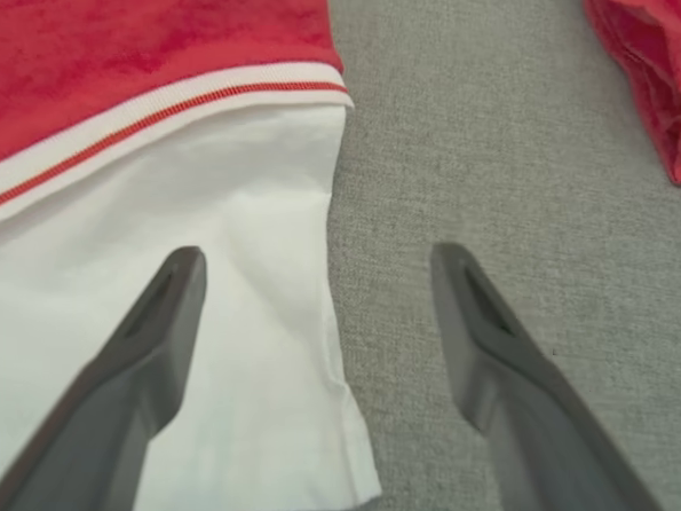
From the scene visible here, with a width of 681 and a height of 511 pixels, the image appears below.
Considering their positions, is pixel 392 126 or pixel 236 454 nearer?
pixel 236 454

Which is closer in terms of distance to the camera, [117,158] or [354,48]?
[117,158]

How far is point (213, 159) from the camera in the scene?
15.7cm

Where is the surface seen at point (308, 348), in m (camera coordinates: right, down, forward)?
(-0.009, 0.025, 0.151)

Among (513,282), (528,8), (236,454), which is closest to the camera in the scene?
(236,454)

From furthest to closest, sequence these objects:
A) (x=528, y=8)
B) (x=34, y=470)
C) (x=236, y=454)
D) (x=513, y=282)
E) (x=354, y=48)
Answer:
1. (x=528, y=8)
2. (x=354, y=48)
3. (x=513, y=282)
4. (x=236, y=454)
5. (x=34, y=470)

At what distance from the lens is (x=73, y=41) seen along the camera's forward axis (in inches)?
6.08

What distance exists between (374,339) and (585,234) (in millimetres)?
83

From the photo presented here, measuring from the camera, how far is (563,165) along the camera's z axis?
0.205 metres

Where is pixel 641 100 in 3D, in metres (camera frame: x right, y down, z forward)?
(0.121, -0.063, 0.231)

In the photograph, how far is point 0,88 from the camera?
150mm

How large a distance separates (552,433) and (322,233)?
0.101m

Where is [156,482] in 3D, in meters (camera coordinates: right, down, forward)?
(-0.043, 0.053, 0.132)

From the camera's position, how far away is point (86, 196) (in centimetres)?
14.7

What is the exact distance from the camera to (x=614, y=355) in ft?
0.557

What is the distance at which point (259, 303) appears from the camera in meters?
0.155

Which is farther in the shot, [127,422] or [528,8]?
[528,8]

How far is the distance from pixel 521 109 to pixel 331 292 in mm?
111

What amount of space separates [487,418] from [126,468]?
5.0 centimetres

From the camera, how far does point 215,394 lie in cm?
14.3

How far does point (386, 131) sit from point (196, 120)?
7.2 centimetres

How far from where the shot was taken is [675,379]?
0.559 ft

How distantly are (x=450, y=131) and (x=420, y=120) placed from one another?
1.1cm
